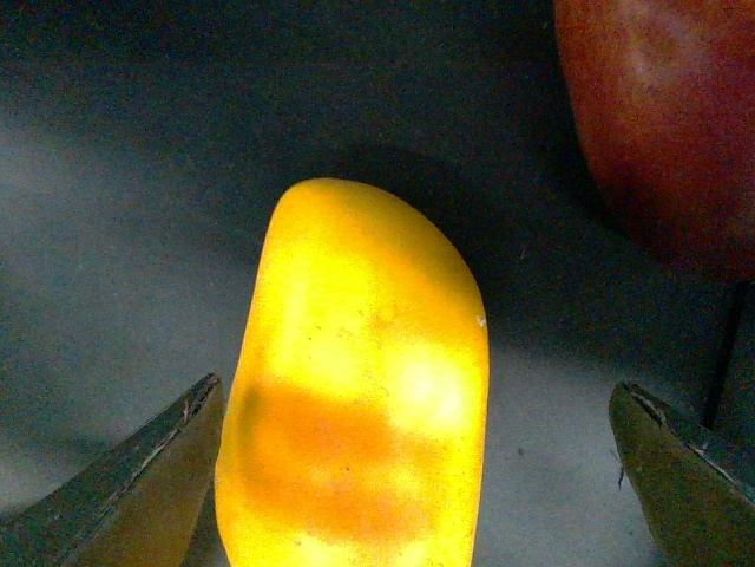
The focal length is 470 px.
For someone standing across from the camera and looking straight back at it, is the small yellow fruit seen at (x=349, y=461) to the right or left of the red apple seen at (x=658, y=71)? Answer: right
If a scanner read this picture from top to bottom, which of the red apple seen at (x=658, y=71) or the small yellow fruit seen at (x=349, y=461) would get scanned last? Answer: the small yellow fruit
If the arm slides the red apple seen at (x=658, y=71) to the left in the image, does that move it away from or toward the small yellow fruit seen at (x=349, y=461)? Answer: toward
